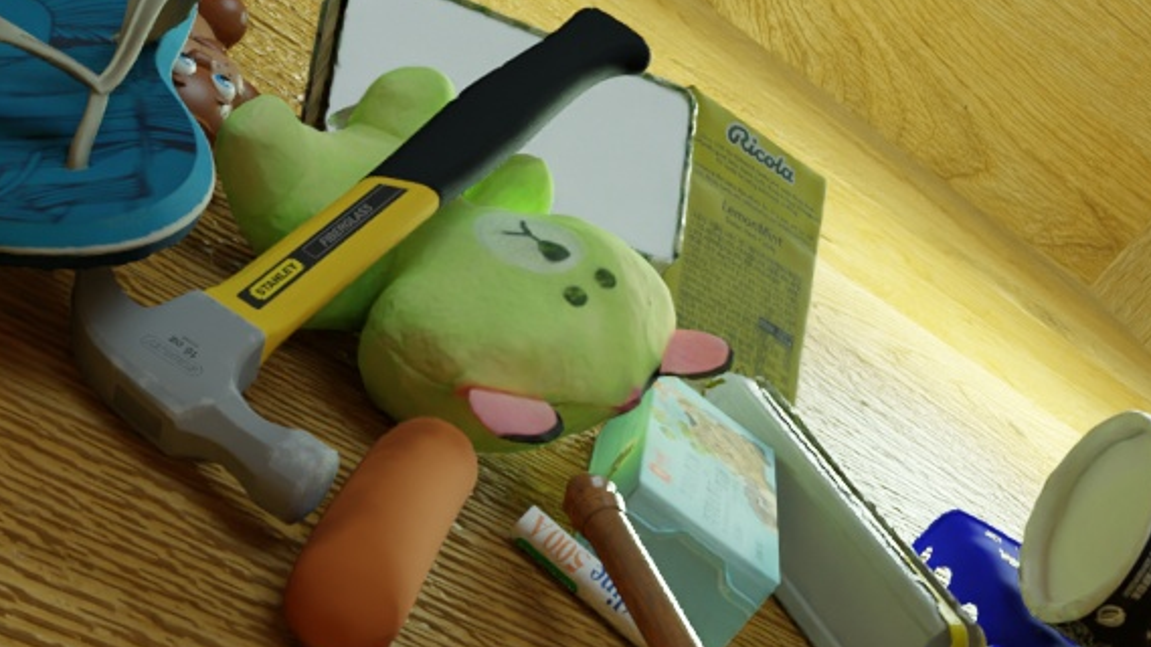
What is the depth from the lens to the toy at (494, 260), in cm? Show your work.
Edges: (256, 97), (606, 423)
Real span across the line of sight ≈ 19.9 cm
Span in the image = √((606 - 256)² + (423 - 97)²) = 478 px
Focal length ≈ 1860 px
Depth = focal length × real span / span in the image = 1860 × 19.9 / 478 = 77.4 cm
